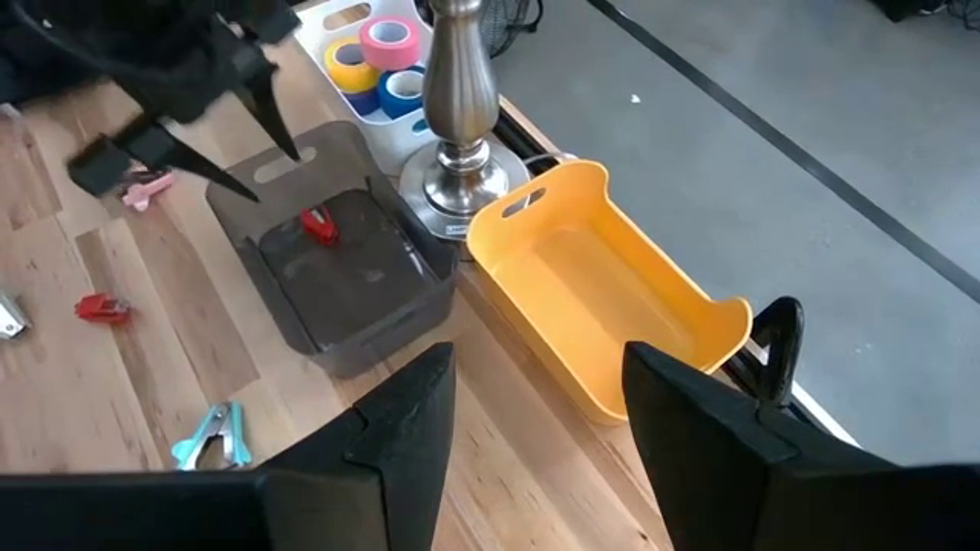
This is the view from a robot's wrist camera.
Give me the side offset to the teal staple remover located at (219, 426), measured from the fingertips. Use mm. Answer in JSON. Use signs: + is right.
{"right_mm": -226}
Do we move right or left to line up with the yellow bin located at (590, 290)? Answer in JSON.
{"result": "right"}
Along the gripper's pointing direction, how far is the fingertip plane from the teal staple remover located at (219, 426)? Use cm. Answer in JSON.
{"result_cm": 21}
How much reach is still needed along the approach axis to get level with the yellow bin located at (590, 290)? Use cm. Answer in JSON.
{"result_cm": 32}
